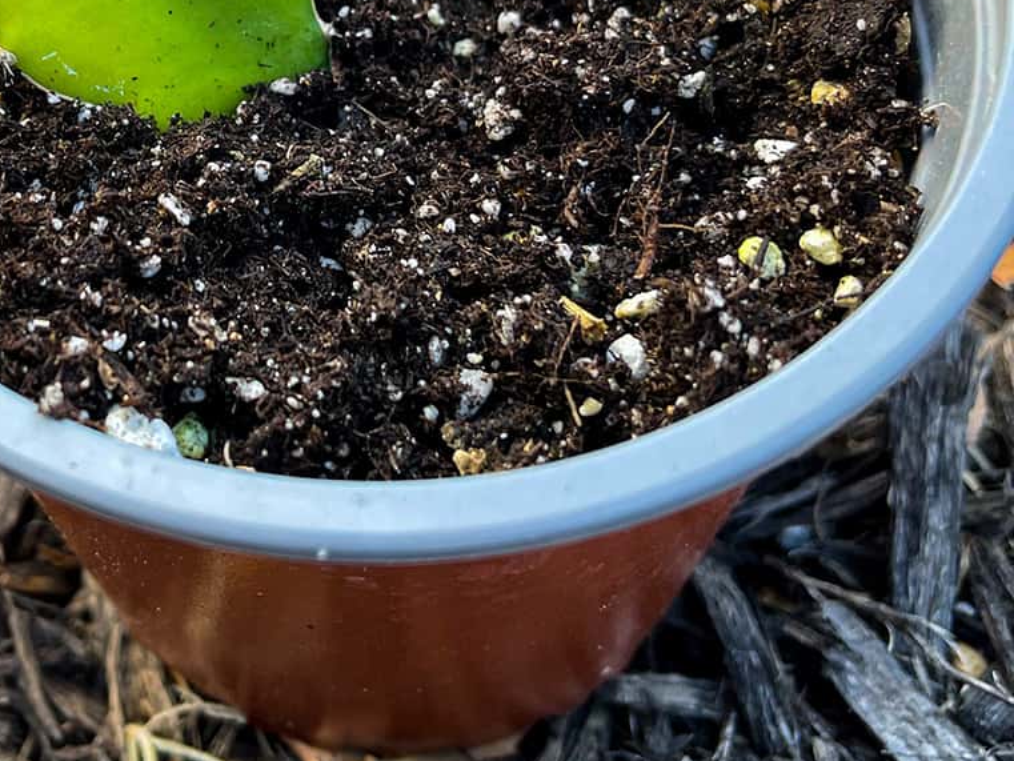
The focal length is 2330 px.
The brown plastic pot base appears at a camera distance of 283 millimeters.
